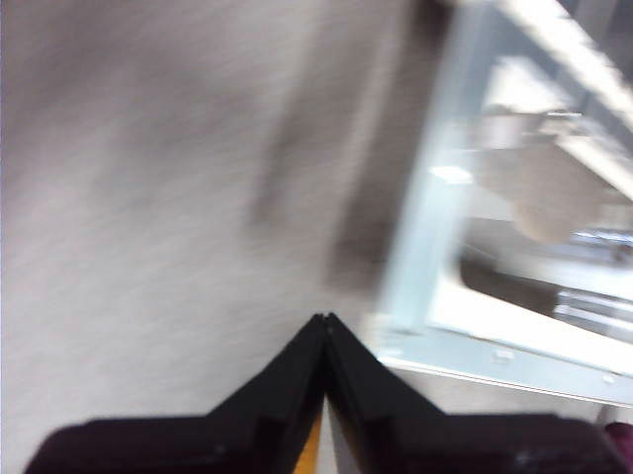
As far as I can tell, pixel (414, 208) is 18.5 centimetres from the camera.
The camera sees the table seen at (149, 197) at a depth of 18.6 centimetres.
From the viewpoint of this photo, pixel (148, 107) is 18.1 centimetres away.
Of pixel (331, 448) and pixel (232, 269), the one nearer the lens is pixel (232, 269).
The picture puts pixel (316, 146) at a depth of 22.2 centimetres.
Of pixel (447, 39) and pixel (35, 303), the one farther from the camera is pixel (447, 39).
